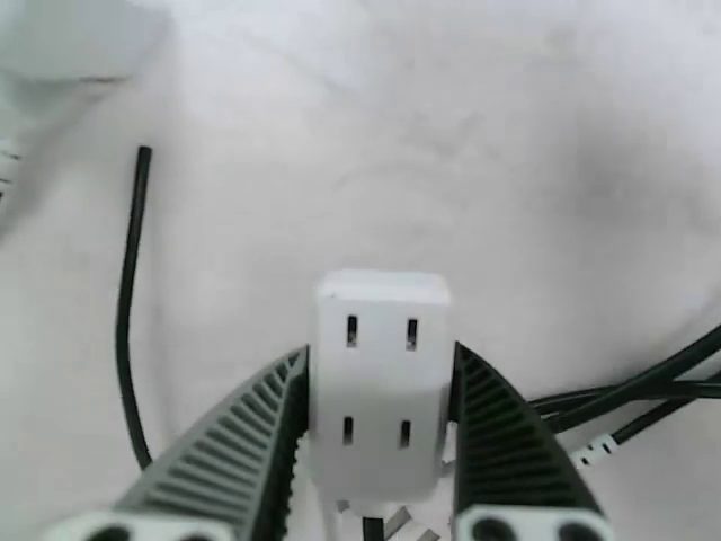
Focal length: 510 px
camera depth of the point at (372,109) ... 4.2 inches
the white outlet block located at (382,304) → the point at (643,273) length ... 2.7 inches
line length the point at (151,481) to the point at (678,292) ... 4.9 inches
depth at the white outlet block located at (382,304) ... 3.9 inches
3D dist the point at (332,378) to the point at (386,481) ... 1.0 inches
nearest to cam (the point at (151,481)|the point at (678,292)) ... the point at (151,481)
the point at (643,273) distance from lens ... 4.9 inches
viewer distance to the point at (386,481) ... 4.2 inches
